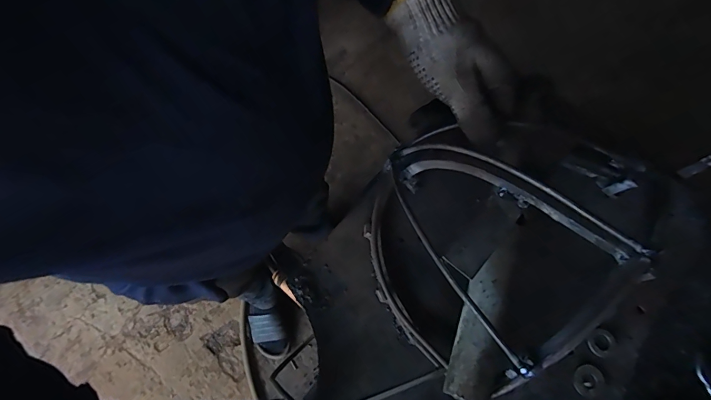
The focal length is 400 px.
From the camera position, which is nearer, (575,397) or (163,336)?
(575,397)

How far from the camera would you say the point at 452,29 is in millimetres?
315

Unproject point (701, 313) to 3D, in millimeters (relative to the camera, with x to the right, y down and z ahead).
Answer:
(340, 112, 406)

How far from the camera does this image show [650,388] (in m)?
0.373

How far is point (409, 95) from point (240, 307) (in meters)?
0.885

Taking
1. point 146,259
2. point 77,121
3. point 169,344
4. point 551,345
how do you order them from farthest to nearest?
1. point 169,344
2. point 551,345
3. point 146,259
4. point 77,121

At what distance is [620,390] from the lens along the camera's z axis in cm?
35.7

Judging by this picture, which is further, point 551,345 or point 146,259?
point 551,345

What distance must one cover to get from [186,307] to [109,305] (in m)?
0.232

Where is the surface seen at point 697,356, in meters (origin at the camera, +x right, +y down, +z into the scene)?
(0.322, 0.148, 0.386)

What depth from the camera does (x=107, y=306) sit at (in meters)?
1.148

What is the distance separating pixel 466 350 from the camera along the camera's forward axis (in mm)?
288

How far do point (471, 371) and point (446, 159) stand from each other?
0.160m

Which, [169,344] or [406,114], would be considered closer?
[169,344]

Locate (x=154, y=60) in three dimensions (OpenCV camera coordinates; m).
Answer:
(-0.099, -0.069, 0.193)

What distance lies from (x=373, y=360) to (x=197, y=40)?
280 mm

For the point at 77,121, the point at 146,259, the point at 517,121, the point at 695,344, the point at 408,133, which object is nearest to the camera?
the point at 77,121

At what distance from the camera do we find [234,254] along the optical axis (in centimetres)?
33.5

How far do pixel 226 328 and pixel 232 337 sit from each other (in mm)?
33

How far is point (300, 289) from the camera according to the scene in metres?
0.354

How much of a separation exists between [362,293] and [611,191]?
25.6 centimetres

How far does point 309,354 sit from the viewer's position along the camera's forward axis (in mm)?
1134

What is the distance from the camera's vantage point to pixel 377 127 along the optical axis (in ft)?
4.490
